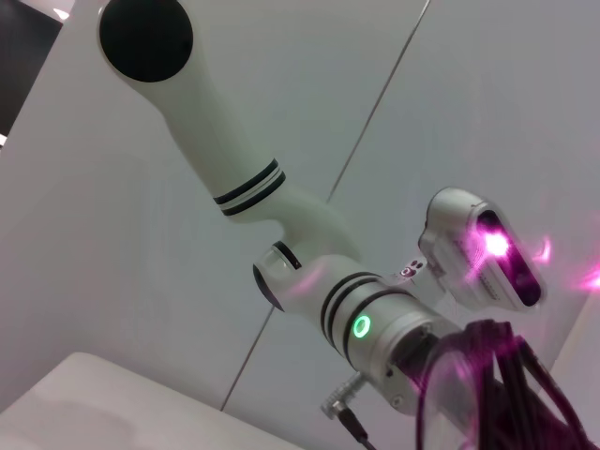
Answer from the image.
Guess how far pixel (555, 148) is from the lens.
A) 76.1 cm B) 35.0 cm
A
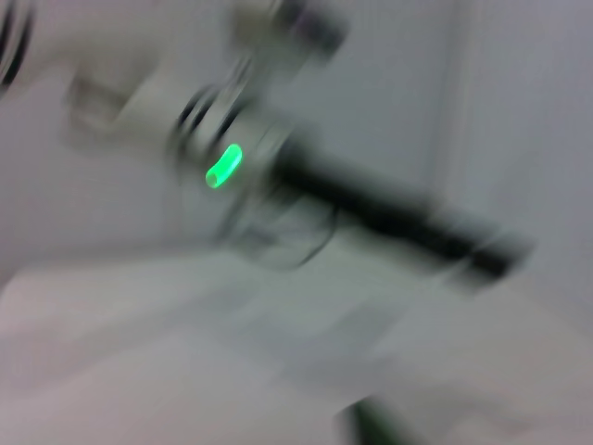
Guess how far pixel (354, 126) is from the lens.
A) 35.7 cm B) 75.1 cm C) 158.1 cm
B
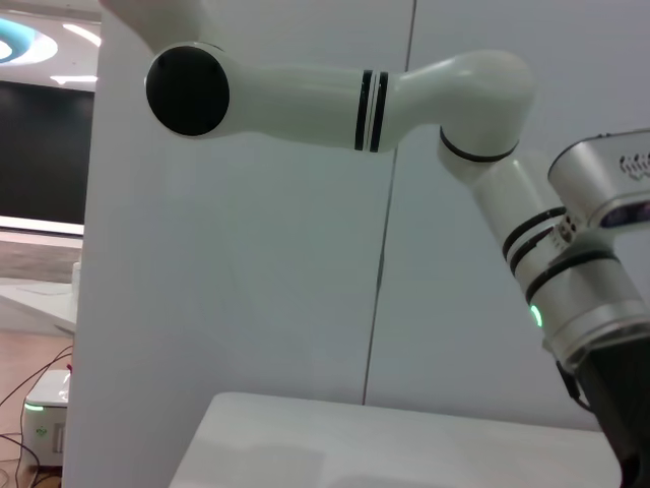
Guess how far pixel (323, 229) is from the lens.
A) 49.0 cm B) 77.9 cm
B
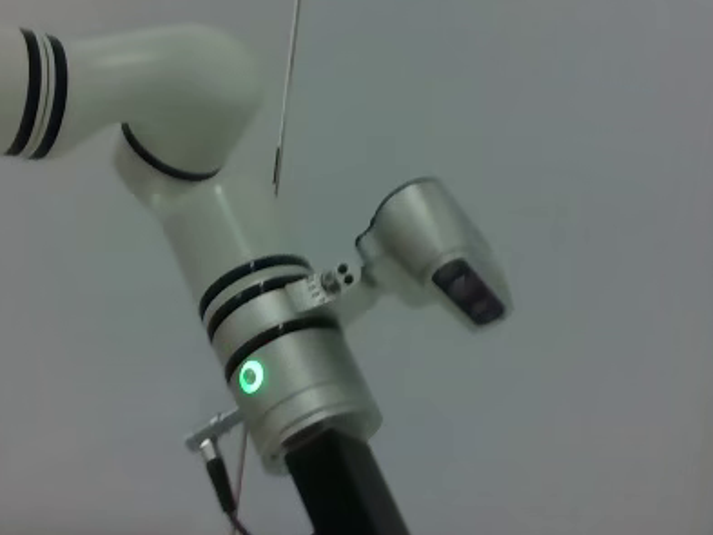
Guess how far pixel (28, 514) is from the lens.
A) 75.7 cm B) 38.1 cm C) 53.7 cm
A
